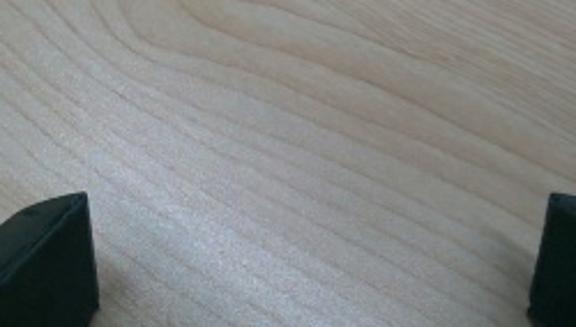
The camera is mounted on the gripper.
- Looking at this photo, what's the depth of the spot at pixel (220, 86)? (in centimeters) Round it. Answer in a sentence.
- The spot at pixel (220, 86) has a depth from the camera of 12cm.
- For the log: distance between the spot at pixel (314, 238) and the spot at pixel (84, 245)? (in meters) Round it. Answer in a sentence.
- The distance from the spot at pixel (314, 238) to the spot at pixel (84, 245) is 0.05m.
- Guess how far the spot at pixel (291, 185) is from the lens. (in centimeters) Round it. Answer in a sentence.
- The spot at pixel (291, 185) has a depth from the camera of 11cm.
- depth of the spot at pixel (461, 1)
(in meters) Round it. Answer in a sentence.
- Looking through the camera, the spot at pixel (461, 1) is about 0.14m away.
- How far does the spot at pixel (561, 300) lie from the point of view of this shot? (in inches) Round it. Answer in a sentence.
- From the lens, the spot at pixel (561, 300) is about 3in away.
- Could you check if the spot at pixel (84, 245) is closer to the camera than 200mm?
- Yep
